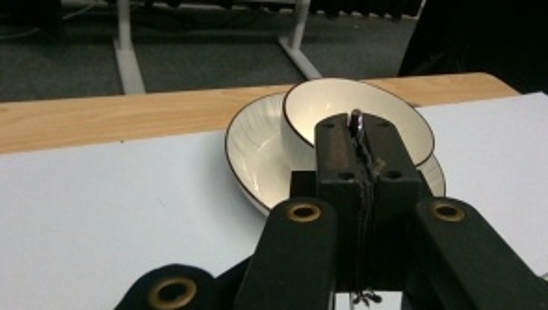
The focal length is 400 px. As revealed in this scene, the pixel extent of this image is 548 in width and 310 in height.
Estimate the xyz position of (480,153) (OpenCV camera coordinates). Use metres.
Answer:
(0.226, -0.002, 0.421)

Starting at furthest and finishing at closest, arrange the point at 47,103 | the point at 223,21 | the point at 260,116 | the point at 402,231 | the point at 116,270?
the point at 223,21 > the point at 47,103 > the point at 260,116 > the point at 116,270 > the point at 402,231

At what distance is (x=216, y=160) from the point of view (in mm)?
343

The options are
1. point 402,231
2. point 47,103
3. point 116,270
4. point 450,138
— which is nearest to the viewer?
point 402,231

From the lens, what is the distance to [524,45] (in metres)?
1.077

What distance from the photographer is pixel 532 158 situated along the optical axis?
1.415 feet

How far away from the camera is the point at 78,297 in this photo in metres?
0.239

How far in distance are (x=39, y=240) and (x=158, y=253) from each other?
7.0cm

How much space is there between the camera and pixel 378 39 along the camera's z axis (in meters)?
2.279

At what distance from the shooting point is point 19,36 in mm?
1656

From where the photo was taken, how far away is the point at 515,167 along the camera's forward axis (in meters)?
0.412

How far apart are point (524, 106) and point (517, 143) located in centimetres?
11.7

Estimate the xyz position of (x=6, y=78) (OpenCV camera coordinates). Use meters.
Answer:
(-0.897, -0.259, 1.436)

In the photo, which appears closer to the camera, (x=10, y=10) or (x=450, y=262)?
(x=450, y=262)

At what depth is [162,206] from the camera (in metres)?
0.297

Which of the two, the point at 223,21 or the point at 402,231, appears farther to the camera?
the point at 223,21

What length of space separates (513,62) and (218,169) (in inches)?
44.64

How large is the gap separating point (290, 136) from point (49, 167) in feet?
0.583

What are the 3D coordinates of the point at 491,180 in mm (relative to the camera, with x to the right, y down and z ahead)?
(218, 26, 385)

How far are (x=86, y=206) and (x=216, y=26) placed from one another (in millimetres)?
1873

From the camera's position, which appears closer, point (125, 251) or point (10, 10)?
point (125, 251)

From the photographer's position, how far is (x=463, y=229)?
0.066m

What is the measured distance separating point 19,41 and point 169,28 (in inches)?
23.34
